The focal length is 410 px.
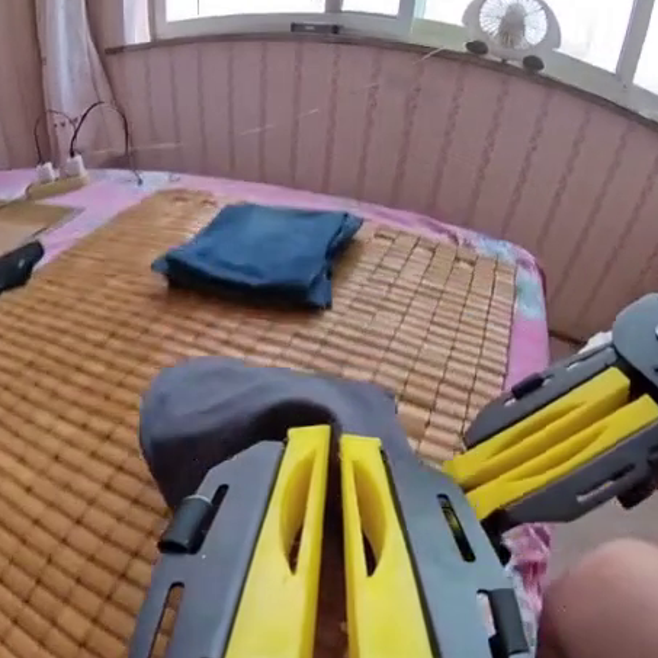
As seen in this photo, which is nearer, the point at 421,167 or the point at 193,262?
the point at 193,262

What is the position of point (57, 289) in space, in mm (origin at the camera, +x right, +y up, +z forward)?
(-458, 88, 617)

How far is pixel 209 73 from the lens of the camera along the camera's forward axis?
4.448 ft

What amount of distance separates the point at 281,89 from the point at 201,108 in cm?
33.7

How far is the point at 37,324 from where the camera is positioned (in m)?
0.54

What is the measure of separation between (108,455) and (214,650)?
39.6 centimetres

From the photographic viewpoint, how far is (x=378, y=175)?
139.3 centimetres

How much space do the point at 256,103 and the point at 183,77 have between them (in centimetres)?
32.4

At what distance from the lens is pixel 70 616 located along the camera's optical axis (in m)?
0.25

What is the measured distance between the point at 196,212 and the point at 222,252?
0.931 feet

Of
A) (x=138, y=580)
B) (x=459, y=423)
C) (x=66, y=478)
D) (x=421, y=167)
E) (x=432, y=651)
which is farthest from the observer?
(x=421, y=167)

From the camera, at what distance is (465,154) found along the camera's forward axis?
125.0 cm

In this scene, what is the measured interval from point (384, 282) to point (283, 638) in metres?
0.62

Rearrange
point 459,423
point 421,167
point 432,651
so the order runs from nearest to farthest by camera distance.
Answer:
point 432,651, point 459,423, point 421,167

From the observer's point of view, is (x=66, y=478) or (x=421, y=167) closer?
(x=66, y=478)

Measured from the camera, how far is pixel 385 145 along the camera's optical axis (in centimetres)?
133.1

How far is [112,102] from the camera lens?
150.1 centimetres

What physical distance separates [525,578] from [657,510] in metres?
1.08

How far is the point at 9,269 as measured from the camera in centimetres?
65.2

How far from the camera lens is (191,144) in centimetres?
155.1

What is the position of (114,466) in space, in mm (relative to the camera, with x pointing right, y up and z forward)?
(-223, -131, 369)

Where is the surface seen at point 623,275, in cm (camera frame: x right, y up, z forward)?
(102.8, 24.5, 123.6)

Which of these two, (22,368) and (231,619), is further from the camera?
(22,368)
